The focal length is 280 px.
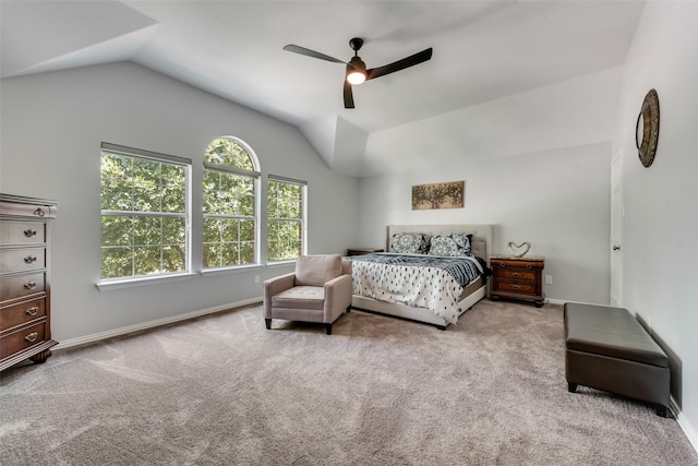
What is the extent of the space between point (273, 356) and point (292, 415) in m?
0.85

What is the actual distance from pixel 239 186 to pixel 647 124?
4.47 m

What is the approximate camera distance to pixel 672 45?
6.01ft

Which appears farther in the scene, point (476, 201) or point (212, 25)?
point (476, 201)

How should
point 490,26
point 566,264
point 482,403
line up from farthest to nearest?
1. point 566,264
2. point 490,26
3. point 482,403

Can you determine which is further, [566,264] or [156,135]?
[566,264]

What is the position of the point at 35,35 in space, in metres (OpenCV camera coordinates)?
(-2.35, -1.48, 2.10)

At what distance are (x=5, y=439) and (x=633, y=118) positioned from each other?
5254mm

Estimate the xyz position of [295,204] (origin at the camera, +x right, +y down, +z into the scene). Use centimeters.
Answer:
(-98, -52, 509)

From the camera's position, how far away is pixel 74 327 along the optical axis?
8.85ft

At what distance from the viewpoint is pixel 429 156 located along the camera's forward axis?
517 centimetres

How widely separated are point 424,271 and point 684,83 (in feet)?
7.83

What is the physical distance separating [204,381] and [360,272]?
2.20 metres

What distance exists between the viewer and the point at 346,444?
4.78 feet

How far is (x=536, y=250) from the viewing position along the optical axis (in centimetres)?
438

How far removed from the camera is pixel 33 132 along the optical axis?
8.08 ft

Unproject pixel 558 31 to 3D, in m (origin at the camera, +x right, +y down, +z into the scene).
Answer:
(1.89, -1.82, 2.52)

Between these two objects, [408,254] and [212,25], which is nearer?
[212,25]

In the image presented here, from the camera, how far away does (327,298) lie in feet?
9.64

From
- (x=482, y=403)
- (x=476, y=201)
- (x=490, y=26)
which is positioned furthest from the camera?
(x=476, y=201)

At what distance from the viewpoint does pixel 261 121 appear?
14.3 feet

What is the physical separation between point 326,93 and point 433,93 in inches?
55.2

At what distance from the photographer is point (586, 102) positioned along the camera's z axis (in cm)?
355
